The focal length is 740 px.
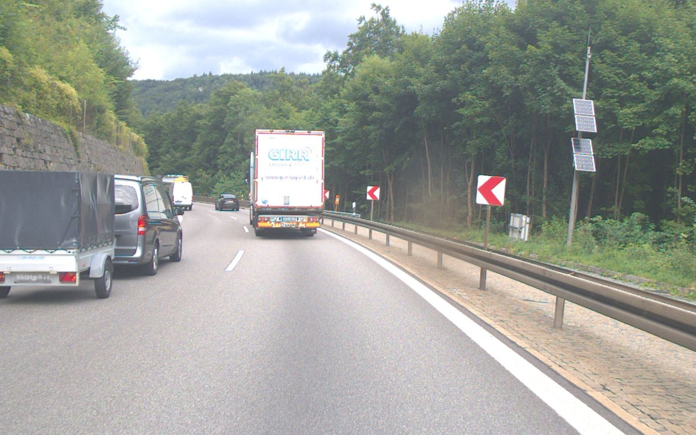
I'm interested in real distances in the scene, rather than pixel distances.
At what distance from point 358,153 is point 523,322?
2439 inches

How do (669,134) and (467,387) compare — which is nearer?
(467,387)

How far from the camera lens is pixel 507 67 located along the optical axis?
38872 millimetres

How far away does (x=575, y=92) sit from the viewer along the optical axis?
111ft

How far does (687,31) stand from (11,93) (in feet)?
90.1

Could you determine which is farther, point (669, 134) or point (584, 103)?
point (669, 134)

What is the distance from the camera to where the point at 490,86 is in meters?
43.9

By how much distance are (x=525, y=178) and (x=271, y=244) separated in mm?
24336

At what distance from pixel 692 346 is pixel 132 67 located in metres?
49.0

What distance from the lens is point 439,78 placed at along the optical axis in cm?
4964

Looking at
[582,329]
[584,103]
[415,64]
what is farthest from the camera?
[415,64]

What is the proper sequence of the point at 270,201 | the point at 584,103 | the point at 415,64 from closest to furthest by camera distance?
the point at 270,201 < the point at 584,103 < the point at 415,64

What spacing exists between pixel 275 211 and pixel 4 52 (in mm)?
10124

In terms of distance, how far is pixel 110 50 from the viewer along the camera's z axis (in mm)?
49539

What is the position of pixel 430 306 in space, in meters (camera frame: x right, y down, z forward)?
(1.24, 1.27, 11.10)

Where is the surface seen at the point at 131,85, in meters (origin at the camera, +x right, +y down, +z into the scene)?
(-15.14, -8.85, 52.00)

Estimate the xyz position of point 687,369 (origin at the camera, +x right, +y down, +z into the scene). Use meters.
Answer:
(3.54, 1.51, 7.72)

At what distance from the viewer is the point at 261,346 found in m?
8.02

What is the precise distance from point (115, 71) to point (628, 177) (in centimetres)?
3305

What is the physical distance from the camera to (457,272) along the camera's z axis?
17.7 m

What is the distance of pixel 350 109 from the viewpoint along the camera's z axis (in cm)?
6710

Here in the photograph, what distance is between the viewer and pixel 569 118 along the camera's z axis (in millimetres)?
35459

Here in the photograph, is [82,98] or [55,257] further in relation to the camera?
[82,98]
